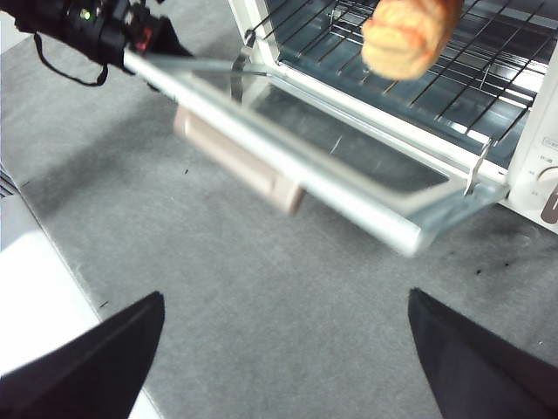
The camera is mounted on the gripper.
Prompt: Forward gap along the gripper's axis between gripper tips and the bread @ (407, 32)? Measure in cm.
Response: 20 cm.

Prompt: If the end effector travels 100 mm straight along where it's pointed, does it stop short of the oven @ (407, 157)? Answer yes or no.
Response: Yes.

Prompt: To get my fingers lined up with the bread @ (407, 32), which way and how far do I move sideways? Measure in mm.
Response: Right: 86 mm.

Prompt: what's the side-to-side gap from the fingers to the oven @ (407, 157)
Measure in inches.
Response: Right: 5 in.

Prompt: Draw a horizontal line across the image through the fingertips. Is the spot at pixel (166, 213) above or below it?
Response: Above.

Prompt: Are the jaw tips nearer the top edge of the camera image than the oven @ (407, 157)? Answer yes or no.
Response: No.

